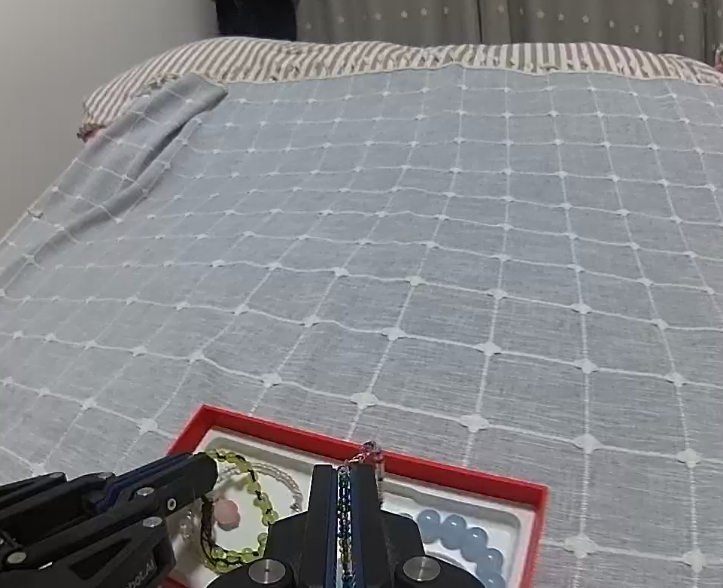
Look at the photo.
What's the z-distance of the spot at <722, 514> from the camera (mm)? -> It's roughly 189 millimetres from the lens.
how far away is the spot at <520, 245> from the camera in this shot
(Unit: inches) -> 18 inches or so.
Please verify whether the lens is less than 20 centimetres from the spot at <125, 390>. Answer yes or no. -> No.
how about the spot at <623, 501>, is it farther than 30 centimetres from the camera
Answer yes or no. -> No.
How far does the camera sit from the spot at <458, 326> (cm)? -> Around 36 centimetres.
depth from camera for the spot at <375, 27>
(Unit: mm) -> Around 2060 millimetres.
